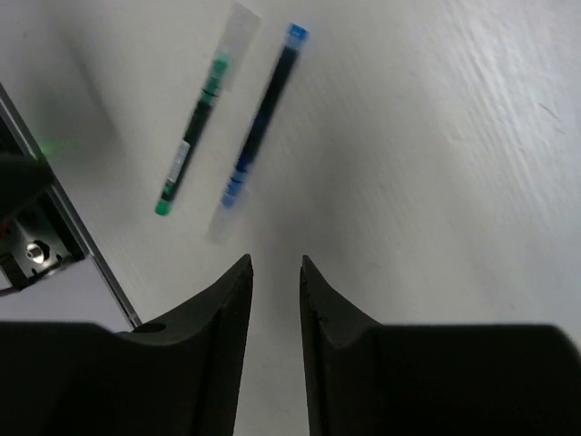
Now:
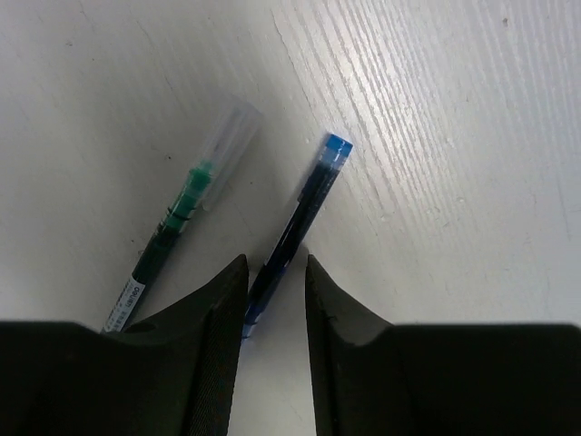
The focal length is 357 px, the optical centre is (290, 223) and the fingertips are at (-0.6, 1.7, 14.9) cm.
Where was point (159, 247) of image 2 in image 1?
[198, 116]
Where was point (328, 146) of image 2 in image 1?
[291, 33]
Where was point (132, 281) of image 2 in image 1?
[182, 141]
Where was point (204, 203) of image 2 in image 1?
[225, 85]
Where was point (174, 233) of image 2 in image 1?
[206, 106]
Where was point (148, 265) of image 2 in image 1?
[192, 131]
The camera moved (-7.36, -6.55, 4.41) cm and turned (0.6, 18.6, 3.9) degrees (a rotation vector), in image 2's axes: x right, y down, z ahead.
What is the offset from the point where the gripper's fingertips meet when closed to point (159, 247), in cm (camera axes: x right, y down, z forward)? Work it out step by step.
Same point in image 1: (198, 116)
Lens distortion: small
With the camera's turn undone = (198, 116) rotated by (-0.6, -18.6, -3.9) degrees = (50, 115)
Disparity in y = 115 − 247 = -132 px
Pixels from centre = 115 − 223 = -108 px
Depth = (focal length × move down − pixels from centre × move ahead) / disparity = (357 × (-6.55) − (-108) × 4.41) / (-132) = (-2338.35 − (-476.28)) / (-132) = -1862.07 / (-132) = 14.1 cm
Right of the camera = (x − centre x) × depth / focal length = (159 − 290) × 14.1 / 357 = -5.2 cm
Down from the camera = (y − centre y) × depth / focal length = (247 − 223) × 14.1 / 357 = 0.9 cm
Offset = (right, down, depth) − fingertips = (-5.2, 0.9, 14.1) − (-0.6, 1.7, 14.9) = (-4.6, -0.8, -0.8) cm
Between the fingers? maybe
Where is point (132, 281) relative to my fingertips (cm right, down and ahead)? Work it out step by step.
Same point in image 1: (182, 141)
Lens distortion: small
With the camera's turn undone = (182, 141) rotated by (-0.6, -18.6, -3.9) degrees = (30, 144)
Disparity in y = 144 − 281 = -137 px
Pixels from centre = 144 − 223 = -79 px
Depth = (focal length × move down − pixels from centre × move ahead) / disparity = (357 × (-6.55) − (-79) × 4.41) / (-137) = (-2338.35 − (-348.39)) / (-137) = -1989.96 / (-137) = 14.5 cm
Right of the camera = (x − centre x) × depth / focal length = (132 − 290) × 14.5 / 357 = -6.4 cm
Down from the camera = (y − centre y) × depth / focal length = (281 − 223) × 14.5 / 357 = 2.4 cm
Offset = (right, down, depth) − fingertips = (-6.4, 2.4, 14.5) − (-0.6, 1.7, 14.9) = (-5.8, 0.7, -0.4) cm
Between the fingers? no
